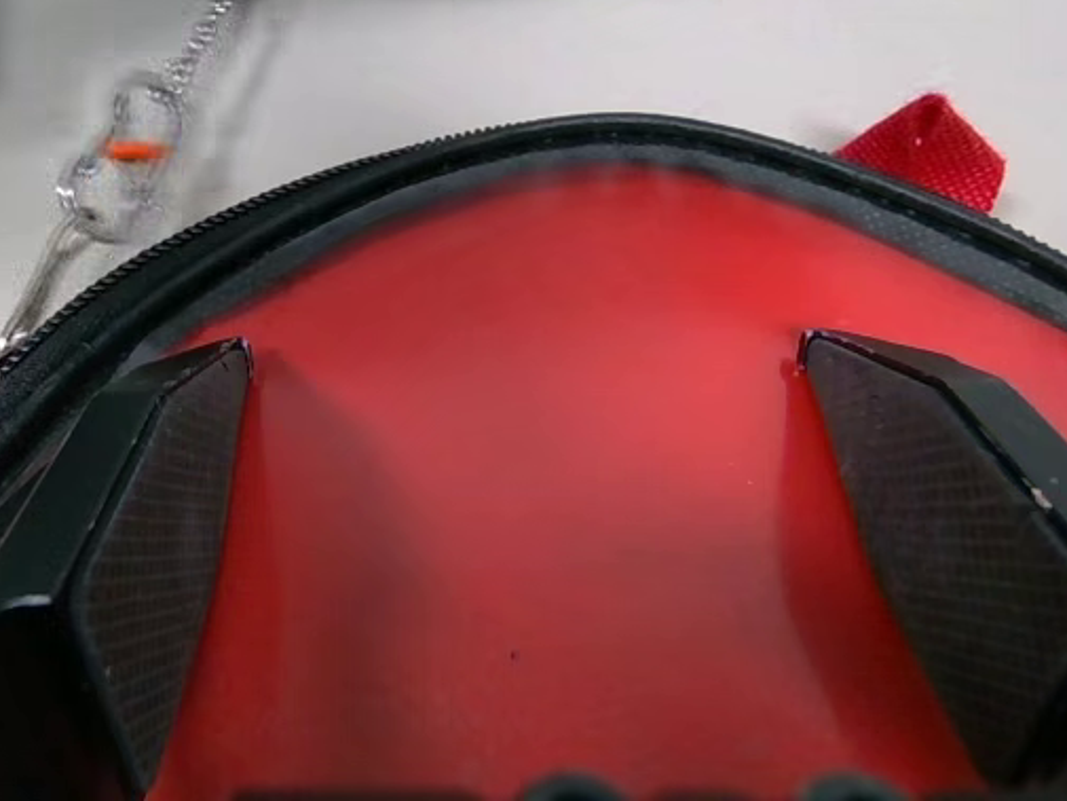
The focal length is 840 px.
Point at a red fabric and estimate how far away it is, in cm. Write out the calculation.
Location: (924, 144)
Endpoints: (882, 123), (1004, 170)
Span in the image = sqrt((1004 - 882)^2 + (170 - 123)^2) = 131 px
Physical span: about 2.3 cm
Depth = focal length * physical span / span in the image = 840 * 2.3 / 131 = 14.7 cm
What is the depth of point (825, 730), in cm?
8.2
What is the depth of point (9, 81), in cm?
15.3
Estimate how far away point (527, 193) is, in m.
0.120
